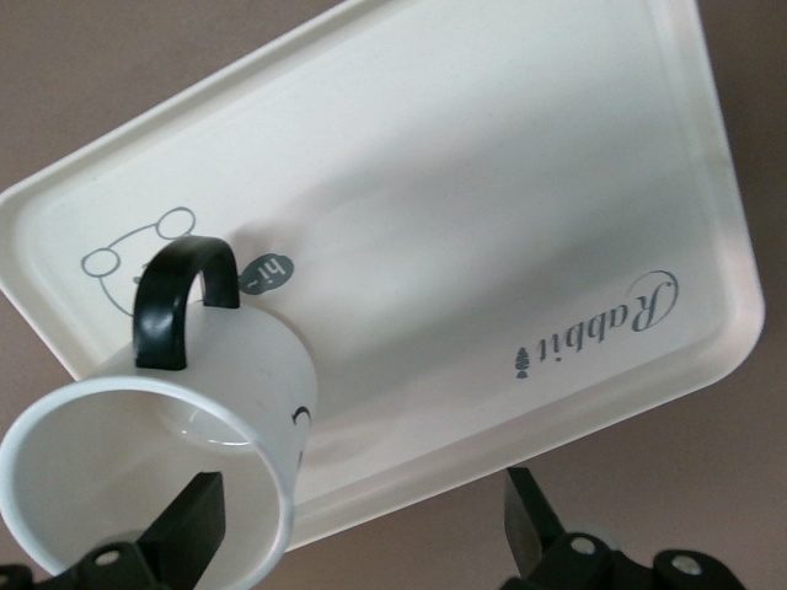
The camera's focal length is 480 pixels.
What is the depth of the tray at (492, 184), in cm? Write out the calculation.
Real size ≈ 22.6 cm
Edge pixels: (300, 27), (481, 476)
Apparent size = √((481 - 300)² + (476 - 27)²) = 484 px
Distance from the camera = focal length · real size / apparent size = 480 · 22.6 / 484 = 22.4 cm
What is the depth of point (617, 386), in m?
0.241
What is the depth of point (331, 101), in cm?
19.5
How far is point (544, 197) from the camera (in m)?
0.209
